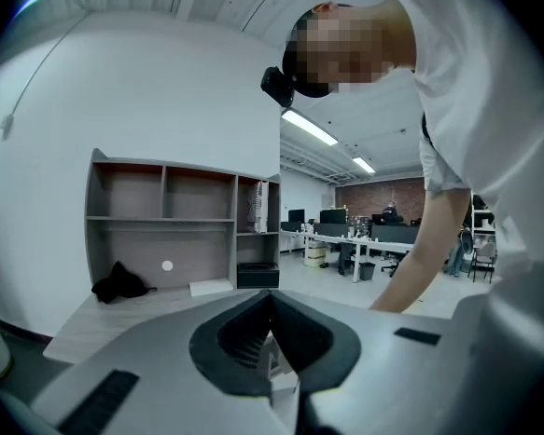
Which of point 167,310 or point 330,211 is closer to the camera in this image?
point 167,310

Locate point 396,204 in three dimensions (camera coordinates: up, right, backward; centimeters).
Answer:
(43.2, 402.3, -373.0)

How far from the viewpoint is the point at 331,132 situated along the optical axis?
260.8 centimetres

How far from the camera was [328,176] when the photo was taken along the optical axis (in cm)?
488.9

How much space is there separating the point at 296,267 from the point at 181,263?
3.002 m

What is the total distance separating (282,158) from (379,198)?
3555 mm

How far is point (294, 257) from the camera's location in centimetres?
412.4

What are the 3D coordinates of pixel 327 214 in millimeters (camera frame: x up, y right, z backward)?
(61, 1201, -2911)

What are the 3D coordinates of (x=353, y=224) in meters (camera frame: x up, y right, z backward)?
(-0.142, 1.570, -2.516)

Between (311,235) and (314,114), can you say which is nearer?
(314,114)

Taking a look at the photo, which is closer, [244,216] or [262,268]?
[262,268]

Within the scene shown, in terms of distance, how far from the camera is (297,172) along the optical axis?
478.7 centimetres

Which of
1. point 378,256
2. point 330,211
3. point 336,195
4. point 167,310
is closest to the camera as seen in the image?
point 167,310

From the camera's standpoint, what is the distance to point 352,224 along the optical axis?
252.3 centimetres

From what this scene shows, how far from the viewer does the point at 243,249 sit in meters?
0.795

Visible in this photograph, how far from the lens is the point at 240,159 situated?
77.3 cm

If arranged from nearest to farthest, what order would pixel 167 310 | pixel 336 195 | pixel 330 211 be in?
pixel 167 310 → pixel 330 211 → pixel 336 195

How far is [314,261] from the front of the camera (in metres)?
3.268

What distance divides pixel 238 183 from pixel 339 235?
96.85 inches

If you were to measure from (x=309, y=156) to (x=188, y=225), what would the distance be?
3.686m

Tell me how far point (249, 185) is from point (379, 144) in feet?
12.057

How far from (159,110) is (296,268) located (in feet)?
11.286

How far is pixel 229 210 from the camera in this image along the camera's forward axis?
0.699 meters
